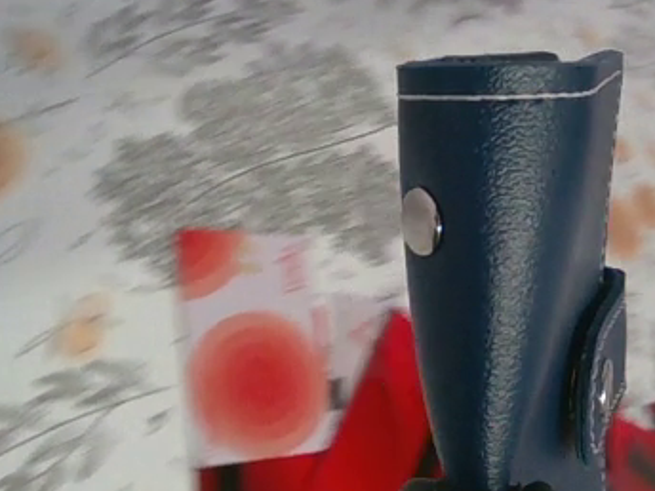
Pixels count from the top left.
Along the camera's viewing axis, the spot at (21, 82) is 31 cm out.
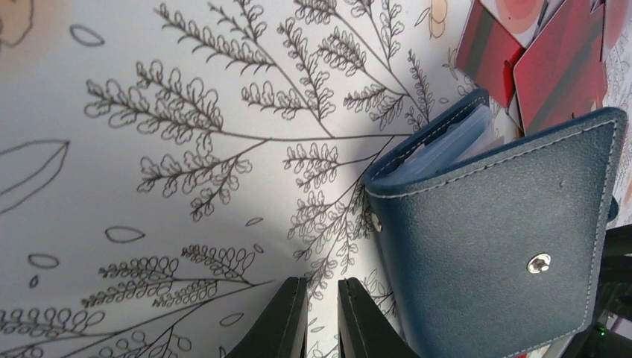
Along the camera's viewing axis, the spot at (166, 333) is 8 cm out.
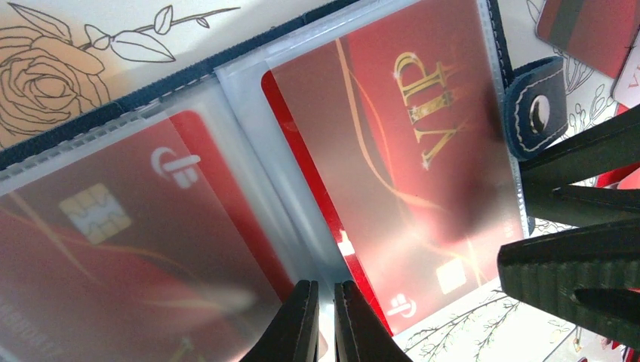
Along the camera's viewing axis, the spot at (422, 178) is 9 cm out.
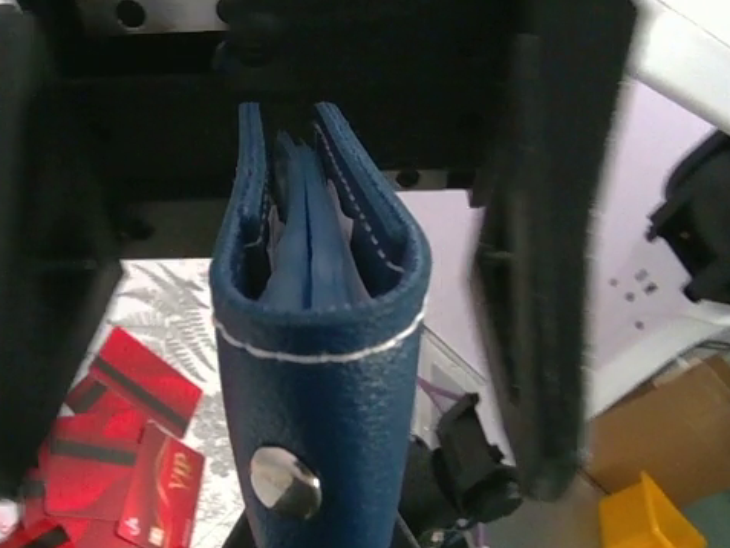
Along the camera's viewing axis, the spot at (716, 219) is 37 cm out.
